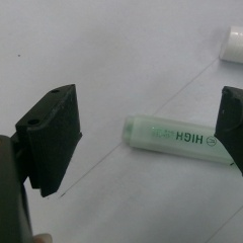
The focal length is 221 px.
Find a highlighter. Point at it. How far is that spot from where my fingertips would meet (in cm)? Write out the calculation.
Where the fingertips would meet: at (143, 112), depth: about 10.8 cm
Highlighter: at (172, 139), depth: about 15.8 cm
Ahead = object depth - fingertip depth = 15.8 - 10.8 = 5.0 cm
Right of the fingertips: about 2.3 cm
Down from the fingertips: about 1.7 cm
Distance = sqrt(ahead^2 + right^2 + down^2) = sqrt(5.0^2 + 2.3^2 + 1.7^2) = 5.8 cm
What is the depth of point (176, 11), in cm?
19.7
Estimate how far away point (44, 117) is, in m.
0.078
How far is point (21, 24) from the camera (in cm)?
21.2
